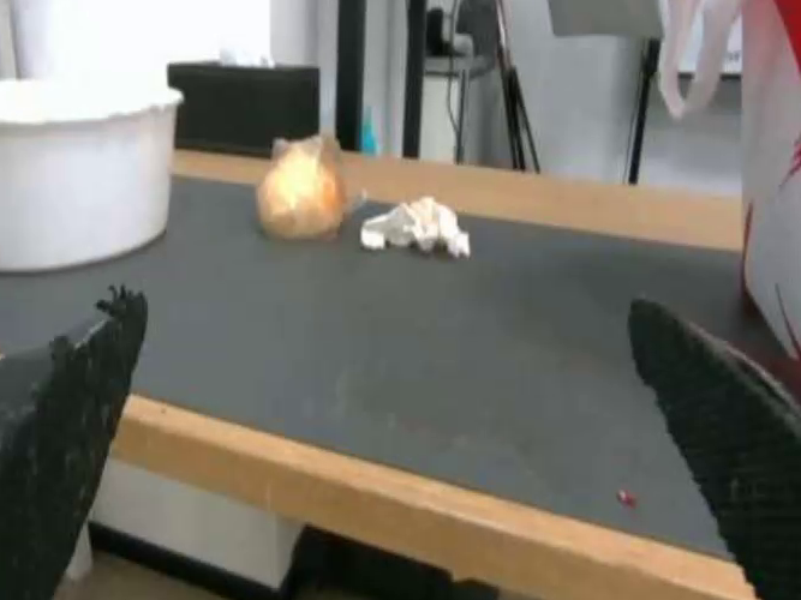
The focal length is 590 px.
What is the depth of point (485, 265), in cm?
49.4
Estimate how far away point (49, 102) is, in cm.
58.7
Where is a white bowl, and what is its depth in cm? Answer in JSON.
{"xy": [40, 175], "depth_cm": 41.7}
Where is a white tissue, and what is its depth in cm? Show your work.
Position in the image: (424, 223)
Opposite edges: (366, 220), (459, 228)
Span in pixels = √((459 - 366)² + (228 - 220)²) = 93 px
Actual span ≈ 8.2 cm
Depth = focal length × actual span / span in pixels = 590 × 8.2 / 93 = 52.0 cm
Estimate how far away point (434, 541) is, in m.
0.259
